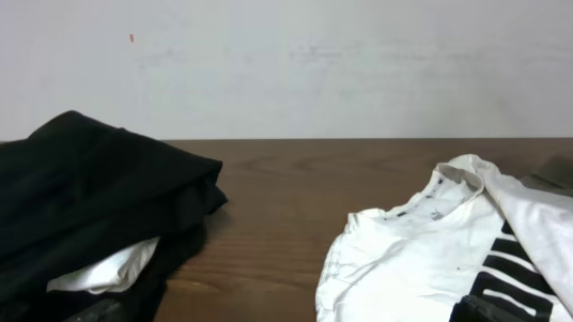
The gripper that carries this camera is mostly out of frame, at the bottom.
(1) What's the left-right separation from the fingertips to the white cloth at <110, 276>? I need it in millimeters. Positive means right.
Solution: -126
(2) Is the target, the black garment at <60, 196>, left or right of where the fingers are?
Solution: left
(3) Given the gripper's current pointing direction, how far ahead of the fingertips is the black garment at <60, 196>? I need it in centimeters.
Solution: 17.1
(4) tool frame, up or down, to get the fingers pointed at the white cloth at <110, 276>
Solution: down
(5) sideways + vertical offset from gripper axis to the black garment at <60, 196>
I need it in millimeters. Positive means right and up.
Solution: [-181, -49]
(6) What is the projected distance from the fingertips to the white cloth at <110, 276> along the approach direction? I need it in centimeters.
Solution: 12.1
